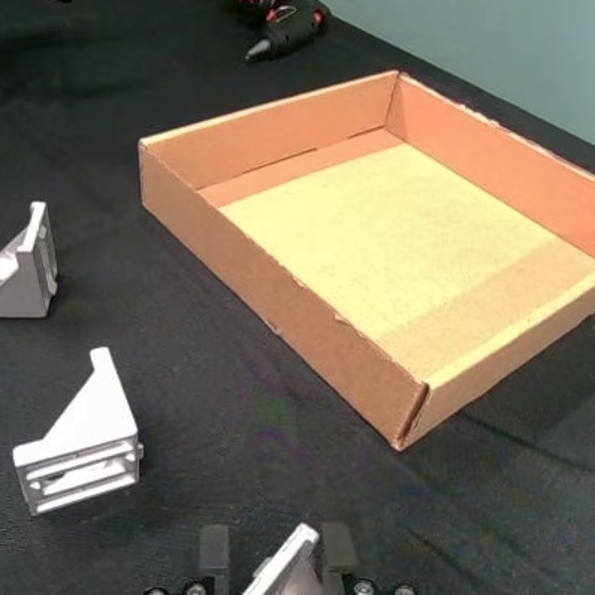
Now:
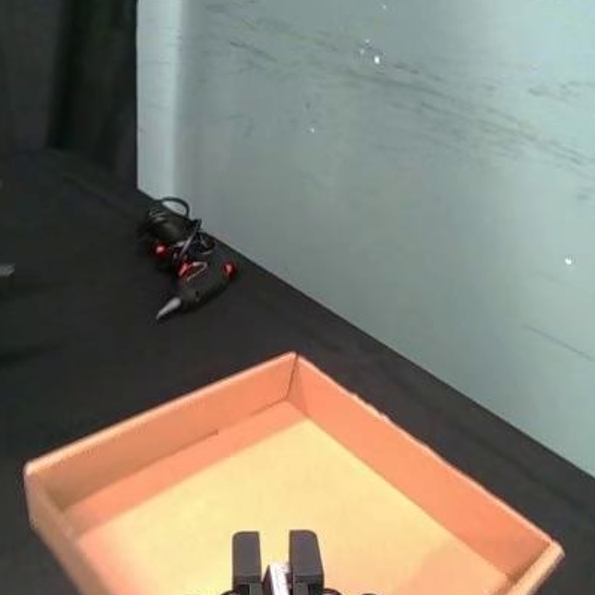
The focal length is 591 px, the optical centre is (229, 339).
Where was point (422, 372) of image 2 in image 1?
[526, 113]
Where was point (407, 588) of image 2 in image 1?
[510, 270]
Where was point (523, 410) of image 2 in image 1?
out of view
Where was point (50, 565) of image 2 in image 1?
[165, 237]
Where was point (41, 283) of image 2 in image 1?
[126, 32]
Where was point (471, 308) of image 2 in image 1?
[575, 84]
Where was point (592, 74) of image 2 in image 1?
out of view
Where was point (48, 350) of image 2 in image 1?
[141, 84]
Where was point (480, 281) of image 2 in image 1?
[590, 49]
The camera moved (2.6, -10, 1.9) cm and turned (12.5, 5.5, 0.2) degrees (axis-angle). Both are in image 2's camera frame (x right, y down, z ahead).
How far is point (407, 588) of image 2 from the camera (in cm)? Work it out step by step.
Same point in image 1: (510, 270)
Lens distortion: small
With the camera's turn undone = (510, 270) rotated by (-12.5, -5.5, -0.2) degrees = (443, 399)
Shift in y = 399 - 588 = -189 px
Pixels from centre = 399 - 339 = 60 px
Depth = (focal length * move down - pixels from centre * move ahead) / shift = (591 * (-10) - 60 * 1.9) / (-189) = (-5910 - 114) / (-189) = -6024 / (-189) = 31.9 cm
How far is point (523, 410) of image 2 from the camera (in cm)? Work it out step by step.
Same point in image 1: out of view, so can't triangulate
Depth by eye: about 72.3 cm
